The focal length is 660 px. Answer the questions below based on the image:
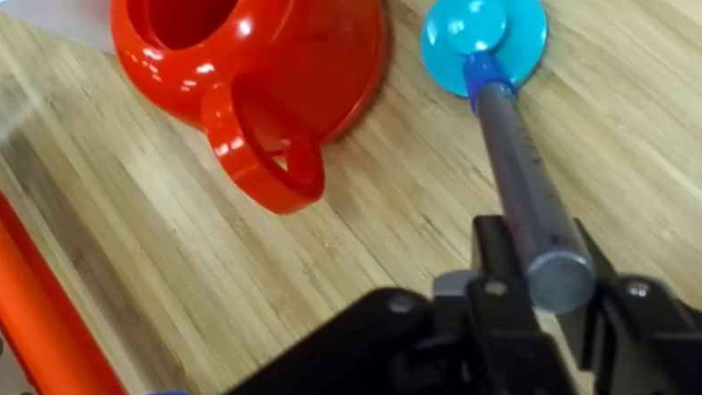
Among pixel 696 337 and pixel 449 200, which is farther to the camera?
pixel 449 200

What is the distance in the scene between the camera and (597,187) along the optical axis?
265 millimetres

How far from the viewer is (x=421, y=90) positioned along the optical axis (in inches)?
12.02

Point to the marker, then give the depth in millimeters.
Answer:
(522, 161), 177 millimeters

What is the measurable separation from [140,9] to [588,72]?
19.0 cm

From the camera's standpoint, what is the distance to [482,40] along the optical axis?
0.274 metres

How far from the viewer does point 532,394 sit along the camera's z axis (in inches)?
3.49

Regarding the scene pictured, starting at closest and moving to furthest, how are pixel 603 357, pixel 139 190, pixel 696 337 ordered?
pixel 696 337 < pixel 603 357 < pixel 139 190

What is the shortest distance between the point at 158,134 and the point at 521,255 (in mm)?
272

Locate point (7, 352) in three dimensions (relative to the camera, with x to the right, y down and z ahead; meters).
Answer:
(-0.186, 0.084, 0.381)

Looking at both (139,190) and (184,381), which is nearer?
(184,381)

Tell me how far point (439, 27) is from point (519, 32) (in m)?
0.036

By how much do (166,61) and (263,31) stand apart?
0.042 metres

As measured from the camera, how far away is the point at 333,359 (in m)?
0.105

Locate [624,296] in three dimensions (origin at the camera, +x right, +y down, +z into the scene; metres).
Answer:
(0.052, 0.019, 0.121)

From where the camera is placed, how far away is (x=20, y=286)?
308 millimetres

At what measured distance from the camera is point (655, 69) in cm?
26.2

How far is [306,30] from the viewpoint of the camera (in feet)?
0.848
